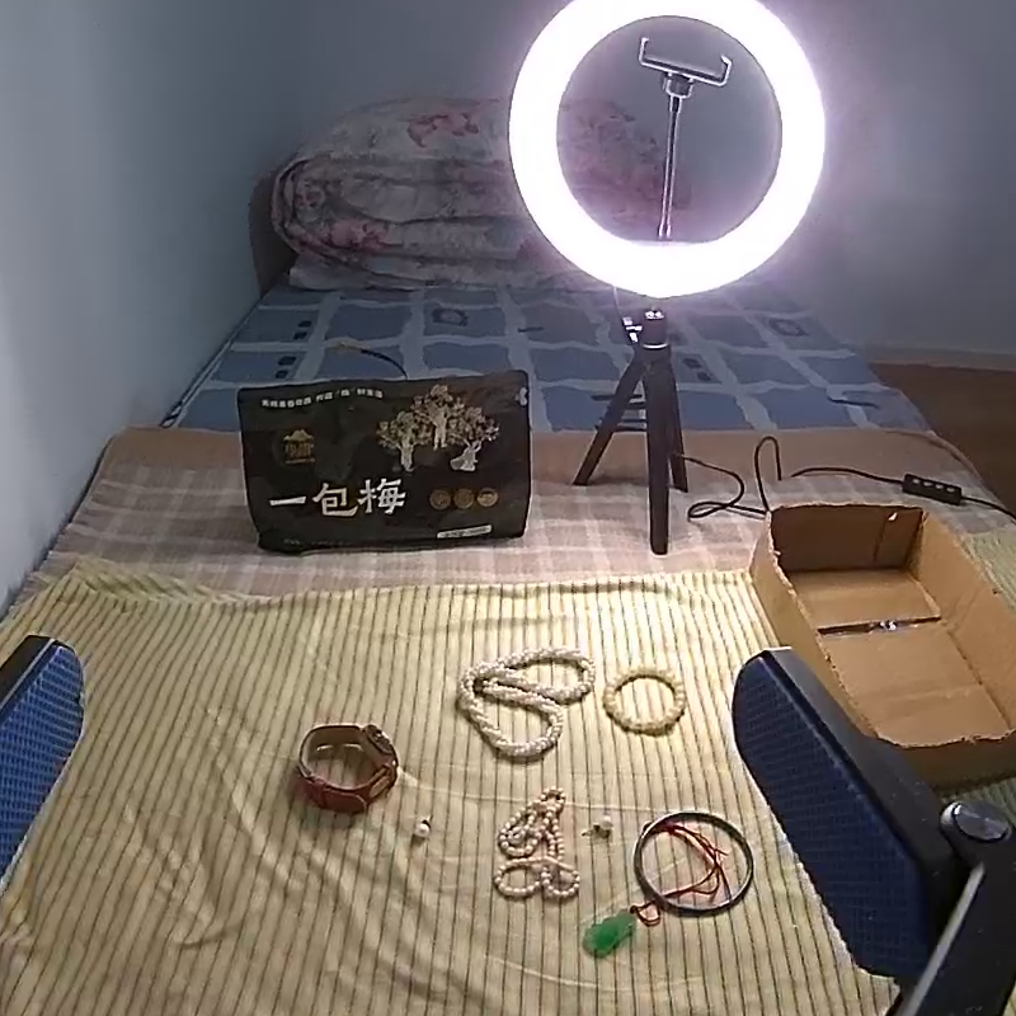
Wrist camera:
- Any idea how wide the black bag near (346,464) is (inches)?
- 5.6 in
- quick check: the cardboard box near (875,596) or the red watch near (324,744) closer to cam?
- the red watch
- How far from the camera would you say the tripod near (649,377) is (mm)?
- 648 mm
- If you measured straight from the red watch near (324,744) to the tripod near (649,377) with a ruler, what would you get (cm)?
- 40.1 cm
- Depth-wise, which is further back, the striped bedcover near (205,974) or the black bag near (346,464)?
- the black bag
